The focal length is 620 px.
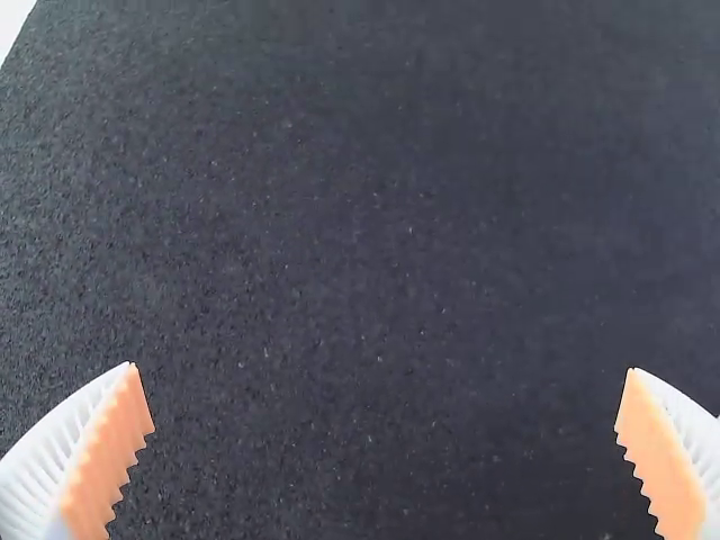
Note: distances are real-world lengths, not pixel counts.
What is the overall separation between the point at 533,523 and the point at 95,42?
323mm

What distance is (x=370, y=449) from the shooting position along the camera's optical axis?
0.21 m

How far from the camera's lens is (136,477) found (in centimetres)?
18.9

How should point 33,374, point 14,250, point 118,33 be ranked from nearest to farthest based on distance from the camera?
point 33,374 → point 14,250 → point 118,33

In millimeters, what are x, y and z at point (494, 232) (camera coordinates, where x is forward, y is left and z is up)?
(260, -45, 21)

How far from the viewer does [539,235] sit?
10.34 inches

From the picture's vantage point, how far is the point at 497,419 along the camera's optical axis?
0.22m

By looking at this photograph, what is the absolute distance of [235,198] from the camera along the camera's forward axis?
0.25 meters

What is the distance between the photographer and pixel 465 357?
0.23 metres

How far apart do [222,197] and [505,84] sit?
0.16 metres

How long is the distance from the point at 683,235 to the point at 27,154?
32.6 cm

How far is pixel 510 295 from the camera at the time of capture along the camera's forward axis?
24.6 centimetres

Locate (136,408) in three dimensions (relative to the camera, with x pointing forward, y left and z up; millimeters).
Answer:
(117, 52, -27)

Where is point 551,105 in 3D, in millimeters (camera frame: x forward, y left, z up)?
(308, -87, 93)

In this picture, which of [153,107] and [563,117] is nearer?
[153,107]

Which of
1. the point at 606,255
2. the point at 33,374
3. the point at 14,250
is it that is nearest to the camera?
the point at 33,374

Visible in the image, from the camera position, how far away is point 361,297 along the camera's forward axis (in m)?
0.24

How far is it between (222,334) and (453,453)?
0.308 feet

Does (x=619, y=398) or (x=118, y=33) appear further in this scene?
(x=118, y=33)

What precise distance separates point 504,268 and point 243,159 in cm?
12.1

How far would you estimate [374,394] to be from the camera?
0.22 m

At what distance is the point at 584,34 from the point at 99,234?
12.06 inches

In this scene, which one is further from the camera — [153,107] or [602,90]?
[602,90]
